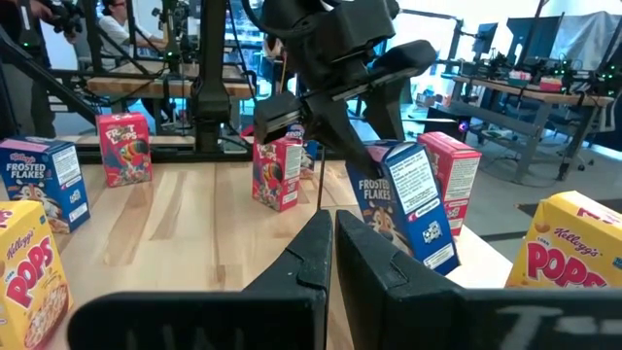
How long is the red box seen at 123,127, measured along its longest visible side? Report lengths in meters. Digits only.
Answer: 0.126
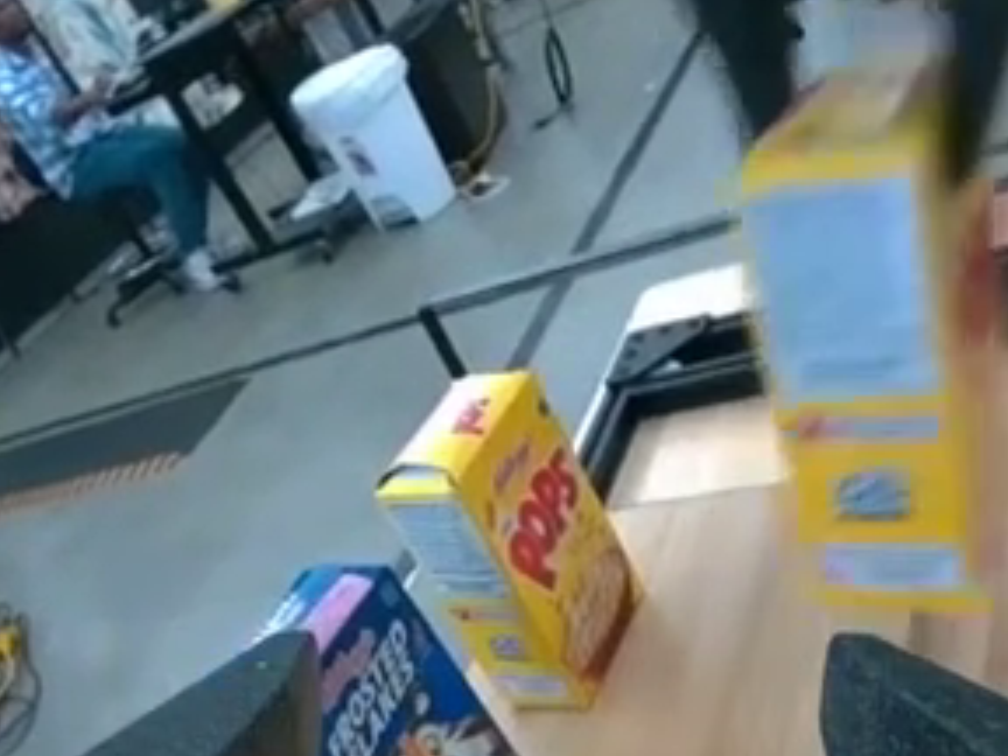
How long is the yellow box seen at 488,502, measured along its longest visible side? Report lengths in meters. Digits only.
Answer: 0.133
